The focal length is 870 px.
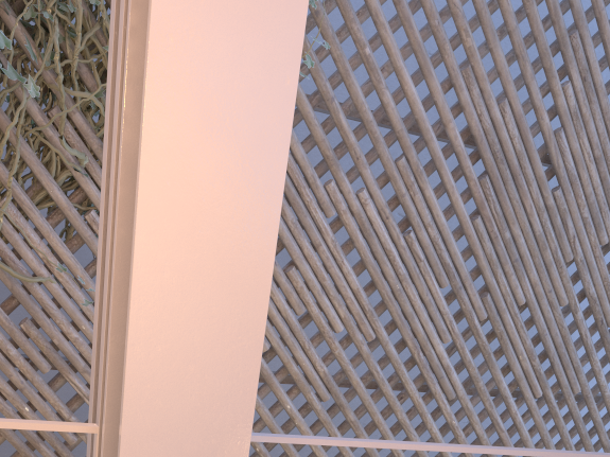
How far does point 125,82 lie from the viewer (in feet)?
3.28

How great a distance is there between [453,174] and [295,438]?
85.0 inches

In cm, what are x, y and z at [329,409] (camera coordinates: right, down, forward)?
(9, 56, 302)

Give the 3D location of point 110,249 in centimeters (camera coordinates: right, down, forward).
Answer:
(-21, 2, 101)

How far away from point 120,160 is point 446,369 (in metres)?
2.33

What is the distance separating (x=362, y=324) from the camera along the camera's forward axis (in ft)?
9.75

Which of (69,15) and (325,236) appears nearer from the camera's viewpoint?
(69,15)

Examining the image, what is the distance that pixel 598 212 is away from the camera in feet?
11.3

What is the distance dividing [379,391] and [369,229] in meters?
0.54

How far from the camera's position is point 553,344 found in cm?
341

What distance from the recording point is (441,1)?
14.7 feet

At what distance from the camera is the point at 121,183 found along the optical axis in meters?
1.00

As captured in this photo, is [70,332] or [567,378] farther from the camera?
[567,378]

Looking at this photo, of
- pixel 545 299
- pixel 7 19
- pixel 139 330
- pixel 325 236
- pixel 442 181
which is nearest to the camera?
pixel 139 330

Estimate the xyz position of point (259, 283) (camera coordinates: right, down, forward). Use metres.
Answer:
(-0.05, 0.05, 0.98)

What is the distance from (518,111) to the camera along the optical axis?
321 centimetres

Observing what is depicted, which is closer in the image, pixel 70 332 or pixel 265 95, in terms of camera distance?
pixel 265 95

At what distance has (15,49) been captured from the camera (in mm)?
2438

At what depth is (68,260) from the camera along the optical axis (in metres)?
2.48

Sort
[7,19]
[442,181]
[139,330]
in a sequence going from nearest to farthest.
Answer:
[139,330] < [7,19] < [442,181]

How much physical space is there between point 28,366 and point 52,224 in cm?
37

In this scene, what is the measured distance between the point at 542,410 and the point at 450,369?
198 cm

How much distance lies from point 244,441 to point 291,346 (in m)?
1.87
